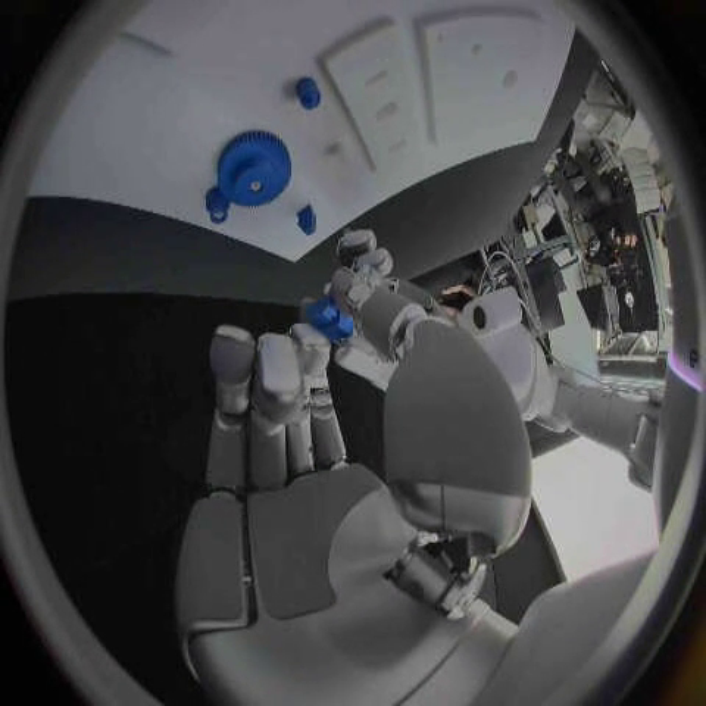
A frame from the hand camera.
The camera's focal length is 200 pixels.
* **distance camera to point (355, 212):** 240 mm
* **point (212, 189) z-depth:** 124 mm
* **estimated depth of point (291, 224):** 219 mm
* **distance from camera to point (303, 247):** 278 mm
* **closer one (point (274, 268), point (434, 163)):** point (434, 163)
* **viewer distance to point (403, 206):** 261 mm
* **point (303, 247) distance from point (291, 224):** 58 mm
